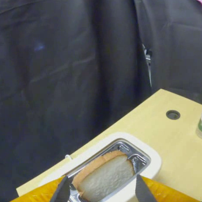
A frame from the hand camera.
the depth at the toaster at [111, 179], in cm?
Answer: 16.3 centimeters
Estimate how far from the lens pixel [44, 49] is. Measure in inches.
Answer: 18.0 inches
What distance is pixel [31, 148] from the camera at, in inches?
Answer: 21.6 inches
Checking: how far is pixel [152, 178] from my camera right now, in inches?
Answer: 6.4 inches
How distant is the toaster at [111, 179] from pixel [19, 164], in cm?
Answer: 59.0 centimeters
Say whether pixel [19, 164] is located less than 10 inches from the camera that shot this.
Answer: no
